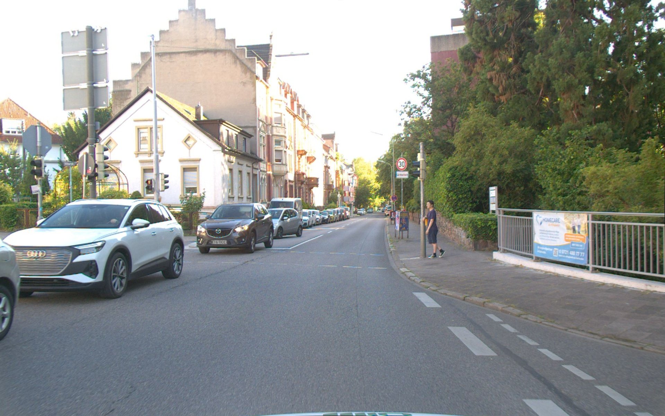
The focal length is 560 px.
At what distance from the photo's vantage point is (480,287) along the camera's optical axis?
10.7 m

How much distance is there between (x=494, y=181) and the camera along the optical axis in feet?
71.3

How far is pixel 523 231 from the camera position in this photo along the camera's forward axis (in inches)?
548

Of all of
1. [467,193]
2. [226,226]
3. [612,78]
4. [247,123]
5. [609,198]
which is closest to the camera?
[609,198]

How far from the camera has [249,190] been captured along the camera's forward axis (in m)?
49.9

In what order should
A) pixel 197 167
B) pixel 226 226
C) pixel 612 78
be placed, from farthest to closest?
1. pixel 197 167
2. pixel 612 78
3. pixel 226 226

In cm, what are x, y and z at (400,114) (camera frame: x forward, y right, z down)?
(3579, 402, -548)

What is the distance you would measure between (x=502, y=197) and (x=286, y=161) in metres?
40.3

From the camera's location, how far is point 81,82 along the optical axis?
18278mm

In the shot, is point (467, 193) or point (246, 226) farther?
point (467, 193)

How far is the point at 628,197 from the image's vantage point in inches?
493

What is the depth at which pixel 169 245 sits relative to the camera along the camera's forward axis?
11.5 meters

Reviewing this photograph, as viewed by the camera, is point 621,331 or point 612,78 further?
point 612,78

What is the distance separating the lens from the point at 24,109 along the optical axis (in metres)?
79.0

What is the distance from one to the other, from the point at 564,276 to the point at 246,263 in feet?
26.7

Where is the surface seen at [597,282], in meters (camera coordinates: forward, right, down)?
(10.72, 4.98, 1.41)

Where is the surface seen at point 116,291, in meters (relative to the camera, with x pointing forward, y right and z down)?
(9.08, -3.59, 1.35)

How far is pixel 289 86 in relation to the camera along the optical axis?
70.3m

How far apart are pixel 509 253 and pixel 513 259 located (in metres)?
0.51

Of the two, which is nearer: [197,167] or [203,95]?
[197,167]

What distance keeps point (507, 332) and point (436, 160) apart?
2269 centimetres

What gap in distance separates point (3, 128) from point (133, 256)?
77.1 metres

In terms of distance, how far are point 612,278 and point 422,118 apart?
83.4ft
